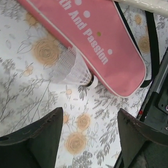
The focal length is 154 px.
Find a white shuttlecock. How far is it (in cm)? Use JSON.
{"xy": [71, 68], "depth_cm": 21.8}
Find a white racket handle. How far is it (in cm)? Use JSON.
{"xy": [142, 2], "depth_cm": 29.2}
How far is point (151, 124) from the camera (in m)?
0.368
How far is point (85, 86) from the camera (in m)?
0.271
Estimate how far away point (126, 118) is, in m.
0.113
